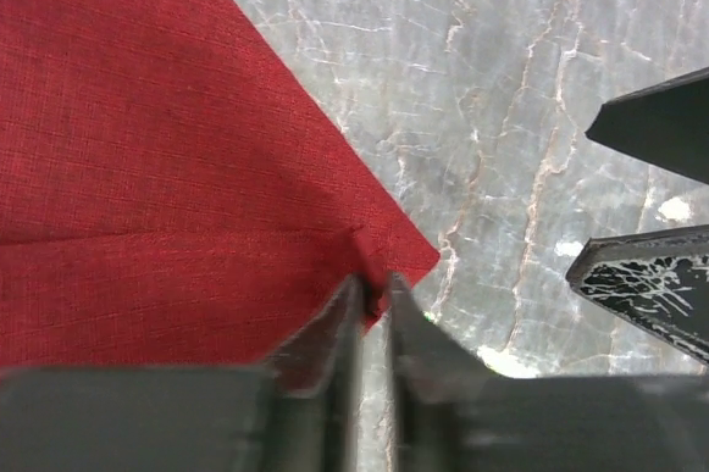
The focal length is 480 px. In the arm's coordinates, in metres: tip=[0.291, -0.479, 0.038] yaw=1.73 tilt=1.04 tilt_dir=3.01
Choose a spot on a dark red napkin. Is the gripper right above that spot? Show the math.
Dark red napkin: pixel (178, 207)
Where the gripper would land: (353, 283)
Offset right in the picture ≈ -0.056 m
Offset up in the picture ≈ 0.024 m
Picture right, in the arm's axes = (cos(yaw), sin(yaw)) = (cos(1.73), sin(1.73)) = (-0.159, 0.987)
Picture up, in the arm's axes = (-sin(yaw), cos(yaw)) = (-0.987, -0.159)
Move = offset right × picture right + offset up × picture up = -0.056 × (-0.159, 0.987) + 0.024 × (-0.987, -0.159) = (-0.015, -0.059) m
Goal = tip + move = (0.291, -0.479) + (-0.015, -0.059) = (0.276, -0.538) m
Distance to move = √((-0.015)² + (-0.059)²) = 0.061 m
Lined up (within 0.02 m)? 0.061 ≥ 0.02, so no
